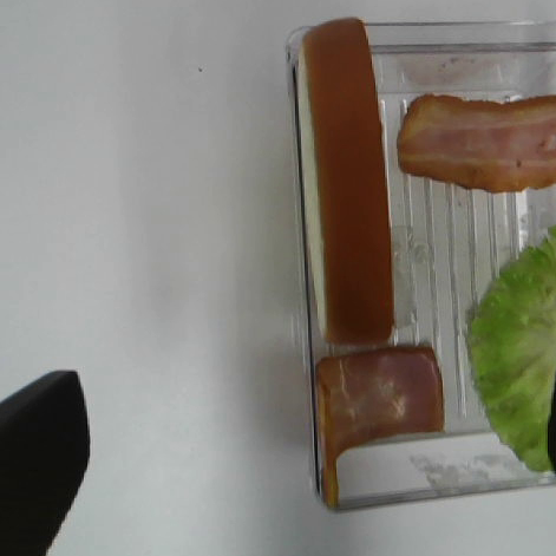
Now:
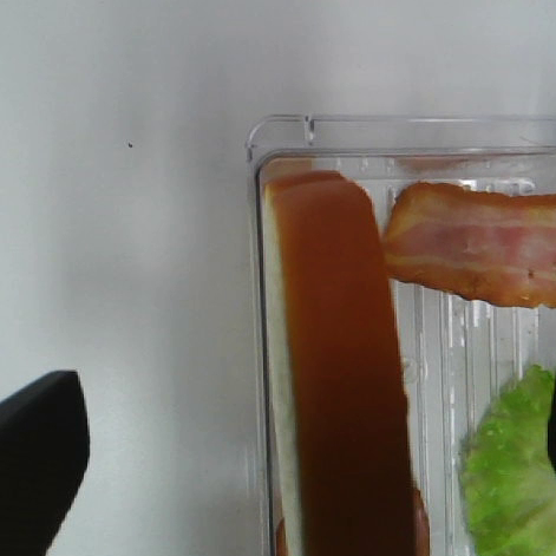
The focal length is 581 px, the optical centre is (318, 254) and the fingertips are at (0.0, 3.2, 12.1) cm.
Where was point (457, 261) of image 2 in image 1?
[458, 157]
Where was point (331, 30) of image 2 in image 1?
out of view
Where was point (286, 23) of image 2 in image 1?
out of view
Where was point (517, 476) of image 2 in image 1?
[515, 337]
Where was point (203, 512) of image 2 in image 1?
[259, 359]
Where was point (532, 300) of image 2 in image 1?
[520, 185]
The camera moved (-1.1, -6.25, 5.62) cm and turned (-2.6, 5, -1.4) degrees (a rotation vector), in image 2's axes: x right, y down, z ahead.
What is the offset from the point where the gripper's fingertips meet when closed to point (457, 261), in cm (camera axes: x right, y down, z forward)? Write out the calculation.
Same point in image 1: (458, 157)
Lens distortion: small
Without the rotation = (458, 157) rotated by (2.6, -5, 1.4) degrees = (409, 134)
Shift in y = 134 − 261 = -127 px
Pixels from centre = 134 − 254 = -120 px
Depth = (focal length × move down − pixels from centre × move ahead) / shift = (581 × (-6.25) − (-120) × 5.62) / (-127) = (-3631.25 − (-674.4)) / (-127) = -2956.85 / (-127) = 23.3 cm
Right of the camera = (x − centre x) × depth / focal length = (457 − 318) × 23.3 / 581 = 5.6 cm
Down from the camera = (y − centre y) × depth / focal length = (261 − 254) × 23.3 / 581 = 0.3 cm
Offset = (right, down, depth) − fingertips = (5.6, 0.3, 23.3) − (0.0, 3.2, 12.1) = (5.6, -2.9, 11.2) cm
Would closing now pinch that exact spot? no
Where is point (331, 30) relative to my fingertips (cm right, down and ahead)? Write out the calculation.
Same point in image 1: out of view, so can't triangulate
Estimated depth ≈ 22.9 cm
Right of the camera = (x − centre x) × depth / focal length = (331 − 318) × 22.9 / 581 = 0.5 cm
Down from the camera = (y − centre y) × depth / focal length = (30 − 254) × 22.9 / 581 = -8.8 cm
Offset = (right, down, depth) − fingertips = (0.5, -8.8, 22.9) − (0.0, 3.2, 12.1) = (0.5, -12.0, 10.8) cm
Would closing now pinch that exact spot? no
